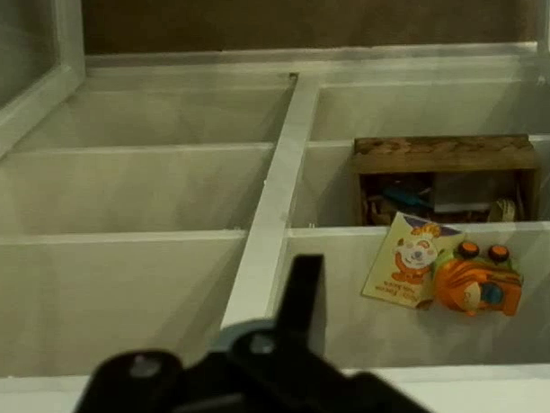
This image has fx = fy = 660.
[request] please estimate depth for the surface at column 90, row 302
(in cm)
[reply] 95.4 centimetres, roughly.
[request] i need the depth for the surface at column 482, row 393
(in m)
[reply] Around 0.546 metres.
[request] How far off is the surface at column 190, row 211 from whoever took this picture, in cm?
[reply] Roughly 119.9 centimetres.
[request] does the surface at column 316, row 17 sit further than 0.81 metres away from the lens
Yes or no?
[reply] yes
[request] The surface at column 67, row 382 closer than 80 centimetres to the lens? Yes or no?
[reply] yes
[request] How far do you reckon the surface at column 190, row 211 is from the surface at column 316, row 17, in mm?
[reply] roughly 520 millimetres
